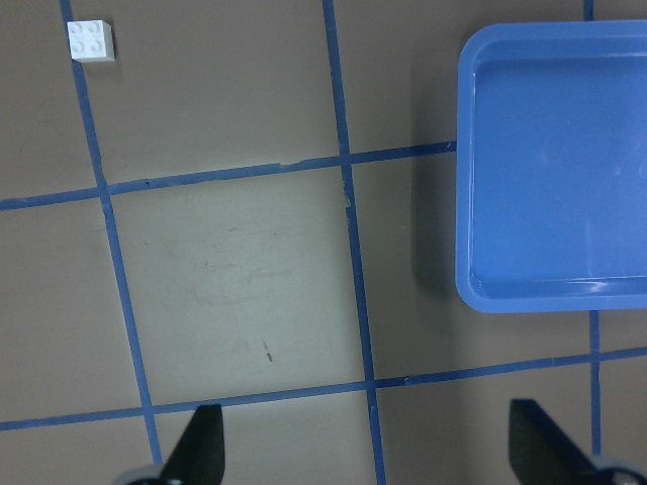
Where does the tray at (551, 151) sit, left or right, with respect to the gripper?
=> right
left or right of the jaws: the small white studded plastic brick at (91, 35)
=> left
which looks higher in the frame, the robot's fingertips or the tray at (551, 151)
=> the tray at (551, 151)
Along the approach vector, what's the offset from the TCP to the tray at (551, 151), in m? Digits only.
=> 0.313
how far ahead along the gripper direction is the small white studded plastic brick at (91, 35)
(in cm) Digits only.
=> 28.6
